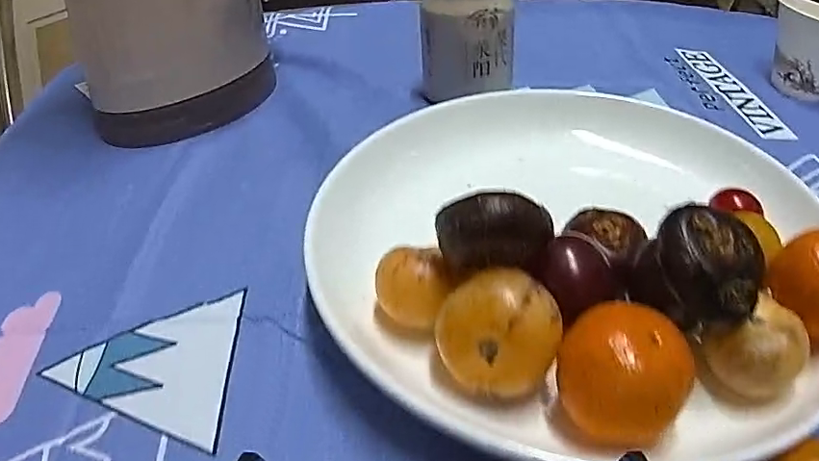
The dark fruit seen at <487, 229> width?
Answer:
2.5 centimetres
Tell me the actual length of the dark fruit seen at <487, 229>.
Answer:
4.0 centimetres
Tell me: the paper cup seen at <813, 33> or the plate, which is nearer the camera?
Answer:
The plate
